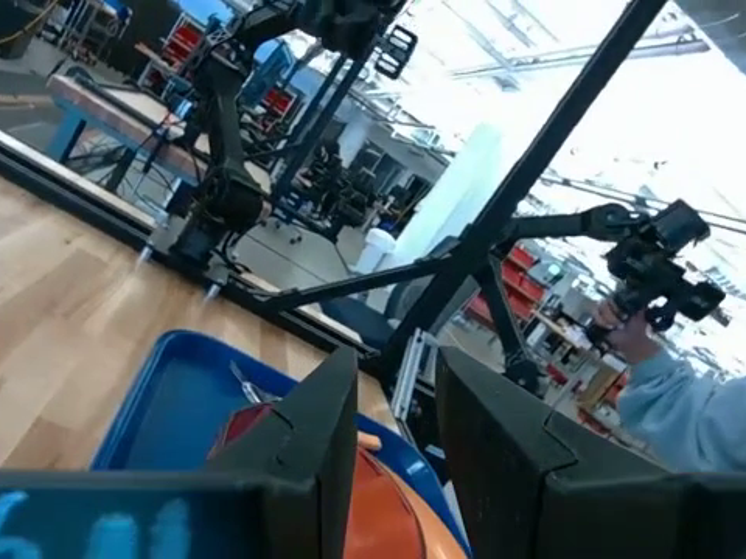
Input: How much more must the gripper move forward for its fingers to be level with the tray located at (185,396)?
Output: 32.2 cm
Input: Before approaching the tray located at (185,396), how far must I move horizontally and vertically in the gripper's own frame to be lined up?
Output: 17.6 cm left, 21.2 cm down
